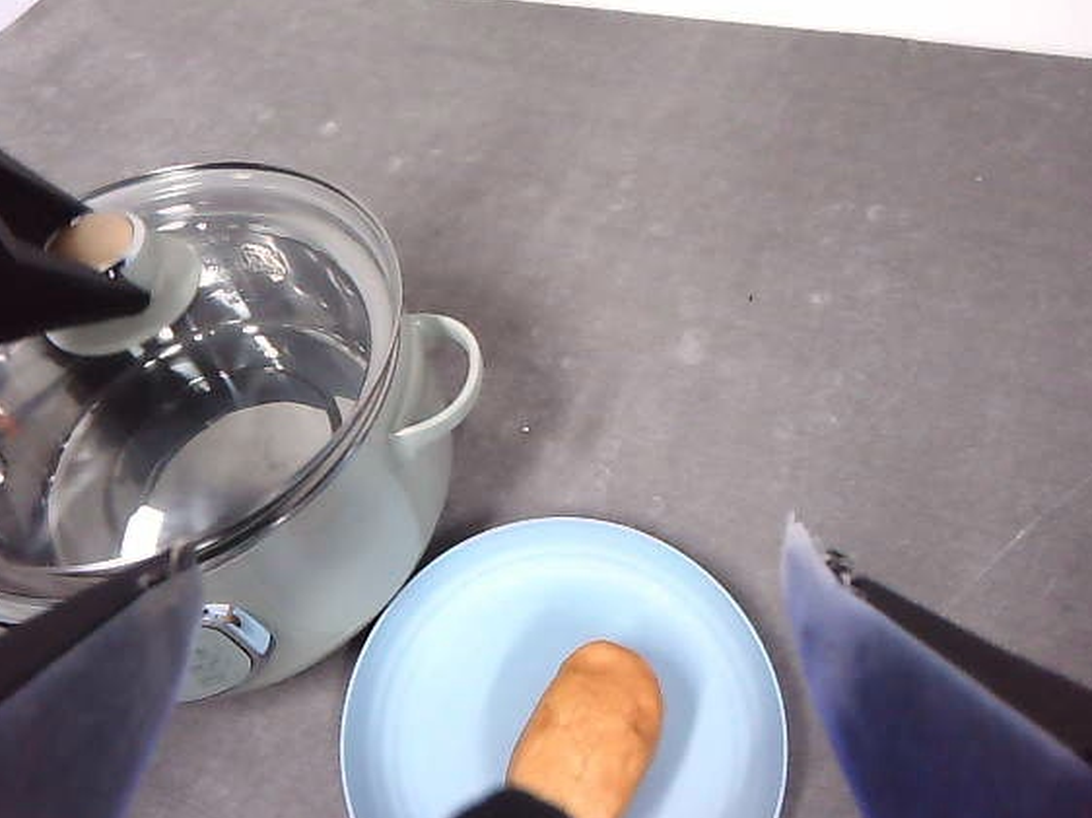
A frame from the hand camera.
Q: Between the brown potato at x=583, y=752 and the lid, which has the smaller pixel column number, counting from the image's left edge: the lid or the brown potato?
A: the lid
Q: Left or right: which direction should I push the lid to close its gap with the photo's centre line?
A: right
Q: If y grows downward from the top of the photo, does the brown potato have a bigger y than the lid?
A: yes
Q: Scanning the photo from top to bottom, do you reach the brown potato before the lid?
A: no
